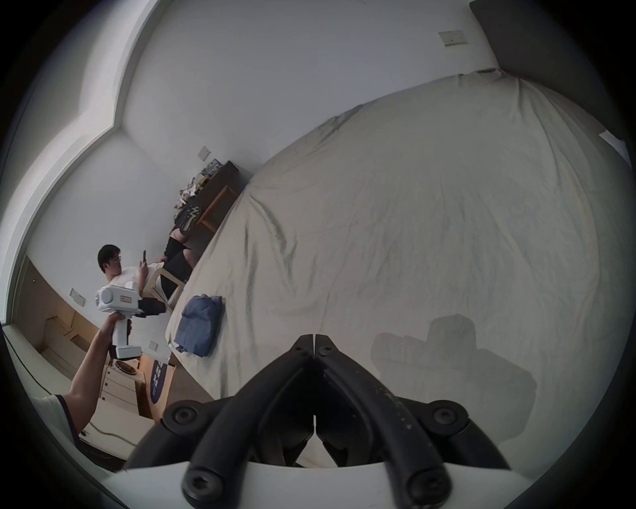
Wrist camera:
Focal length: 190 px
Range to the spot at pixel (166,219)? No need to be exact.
About 1678 mm from the camera.
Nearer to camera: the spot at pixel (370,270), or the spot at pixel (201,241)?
The spot at pixel (370,270), I think.
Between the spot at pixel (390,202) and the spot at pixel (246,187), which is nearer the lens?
That would be the spot at pixel (390,202).
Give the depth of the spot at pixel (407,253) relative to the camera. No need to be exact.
I'd estimate 246 mm.
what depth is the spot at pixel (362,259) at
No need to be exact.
Its depth is about 288 mm.
